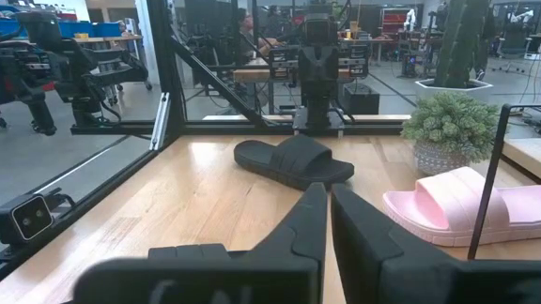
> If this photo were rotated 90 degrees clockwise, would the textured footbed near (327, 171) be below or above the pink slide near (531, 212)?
above
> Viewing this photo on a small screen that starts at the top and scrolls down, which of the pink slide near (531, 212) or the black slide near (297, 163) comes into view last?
the pink slide
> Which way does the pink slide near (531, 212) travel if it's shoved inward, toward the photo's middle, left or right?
left
